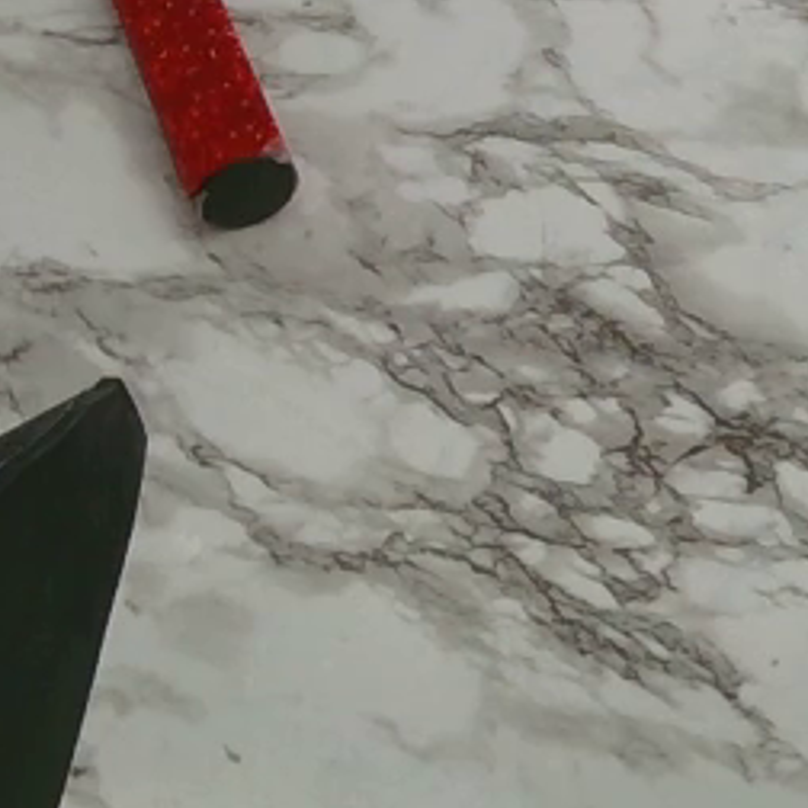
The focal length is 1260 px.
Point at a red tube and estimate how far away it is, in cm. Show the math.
Location: (203, 91)
Opposite edges: (132, 52), (224, 15)
Apparent span = sqrt((224 - 132)**2 + (52 - 15)**2) = 99 px
Physical span ~ 3.7 cm
Depth = focal length * physical span / apparent span = 1260 * 3.7 / 99 = 47.1 cm
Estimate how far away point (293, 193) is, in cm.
45.7
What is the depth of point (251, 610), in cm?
37.4
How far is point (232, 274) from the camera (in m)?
0.448
